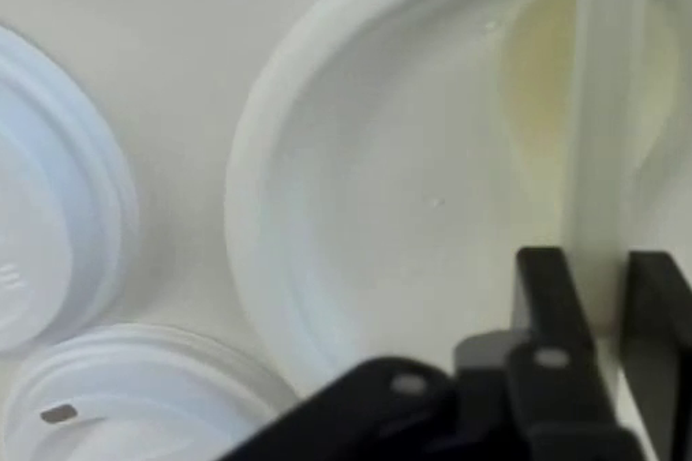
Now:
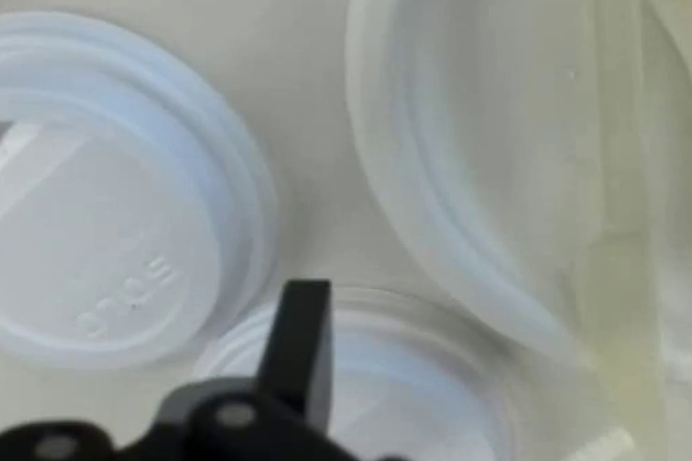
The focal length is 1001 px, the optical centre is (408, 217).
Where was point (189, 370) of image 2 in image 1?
[15, 368]
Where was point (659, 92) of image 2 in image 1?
[506, 242]
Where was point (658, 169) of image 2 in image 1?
[489, 307]
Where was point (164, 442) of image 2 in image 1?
on the gripper
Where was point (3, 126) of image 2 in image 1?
out of view
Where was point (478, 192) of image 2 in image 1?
[325, 284]
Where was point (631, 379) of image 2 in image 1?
out of view
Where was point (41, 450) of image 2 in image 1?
on the gripper
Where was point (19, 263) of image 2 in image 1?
out of view
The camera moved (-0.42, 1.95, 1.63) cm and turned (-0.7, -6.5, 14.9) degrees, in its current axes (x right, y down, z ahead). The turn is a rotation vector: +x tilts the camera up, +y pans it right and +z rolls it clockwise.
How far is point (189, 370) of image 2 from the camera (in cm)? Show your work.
Match in image 1: (15, 368)
Lens distortion: small
Corrected for the turn = (15, 368) rotated by (0.7, 6.5, -14.9) degrees = (188, 429)
Disparity in y = 429 - 370 = 59 px
Pixels from centre = 429 - 217 = 212 px
Depth = (focal length × move down - pixels from centre × move ahead) / disparity = (1001 × 1.95 - 212 × 1.63) / 59 = (1951.95 - 345.56) / 59 = 1606.39 / 59 = 27.2 cm
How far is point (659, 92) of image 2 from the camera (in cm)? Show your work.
Match in image 1: (506, 242)
Lens distortion: small
Corrected for the turn = (506, 242) rotated by (0.7, 6.5, -14.9) degrees = (623, 189)
Disparity in y = 189 - 92 = 97 px
Pixels from centre = 189 - 217 = -28 px
Depth = (focal length × move down - pixels from centre × move ahead) / disparity = (1001 × 1.95 - (-28) × 1.63) / 97 = (1951.95 - (-45.64)) / 97 = 1997.59 / 97 = 20.6 cm
